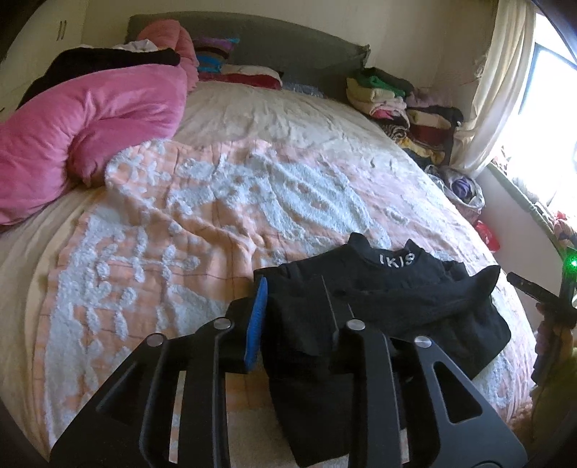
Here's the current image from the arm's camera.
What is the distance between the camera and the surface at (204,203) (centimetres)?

It's 30.7 centimetres away.

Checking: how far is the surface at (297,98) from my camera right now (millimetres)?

About 1181 millimetres from the camera.

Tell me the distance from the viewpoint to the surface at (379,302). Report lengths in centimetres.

Somewhere near 22.3 centimetres.

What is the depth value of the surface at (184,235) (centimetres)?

I'd estimate 24.1 centimetres.

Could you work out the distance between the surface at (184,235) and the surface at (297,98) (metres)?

Just about 1.248 metres.

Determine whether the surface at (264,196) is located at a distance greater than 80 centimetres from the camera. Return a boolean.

False

